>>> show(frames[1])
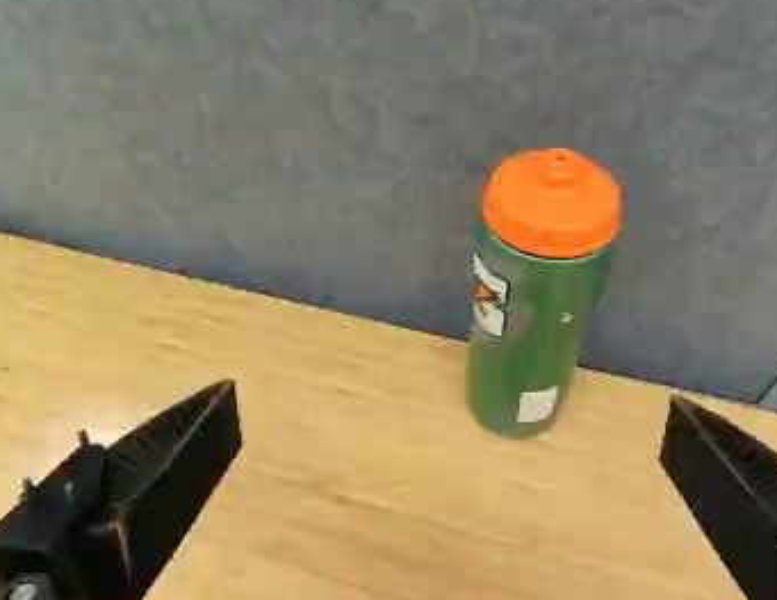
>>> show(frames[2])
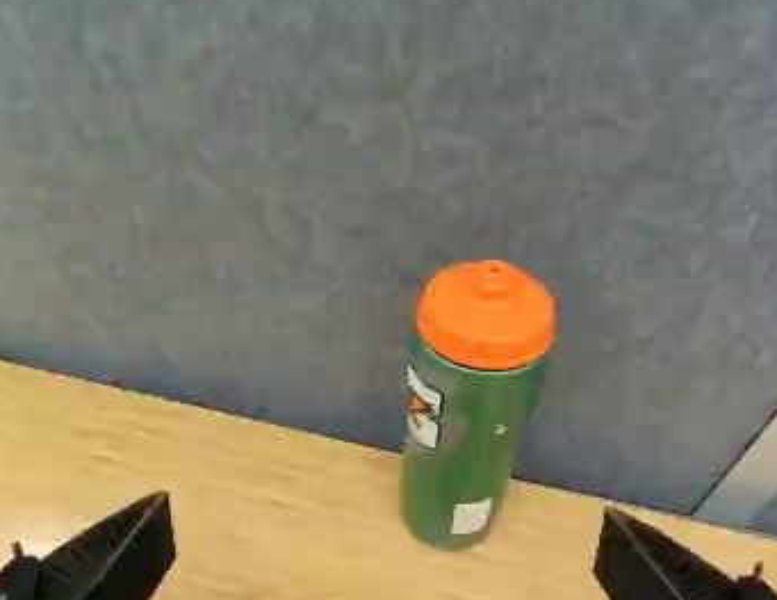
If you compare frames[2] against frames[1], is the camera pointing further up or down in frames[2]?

up

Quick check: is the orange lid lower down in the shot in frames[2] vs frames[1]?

yes

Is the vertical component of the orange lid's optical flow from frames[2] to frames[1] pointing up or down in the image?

up

